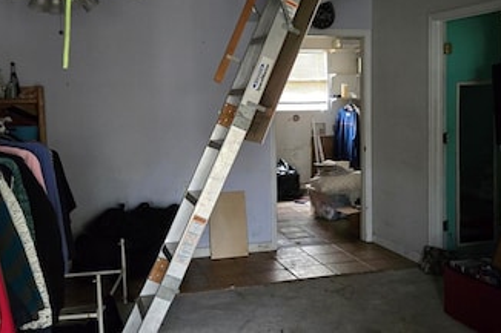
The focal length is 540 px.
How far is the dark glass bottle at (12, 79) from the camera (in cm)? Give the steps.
Edges: (13, 61), (13, 98)
Actual size ≈ 26.9 cm
Size in pixels = 98 − 61 = 37 px
Distance from the camera = focal length × actual size / size in pixels = 540 × 26.9 / 37 = 392.6 cm
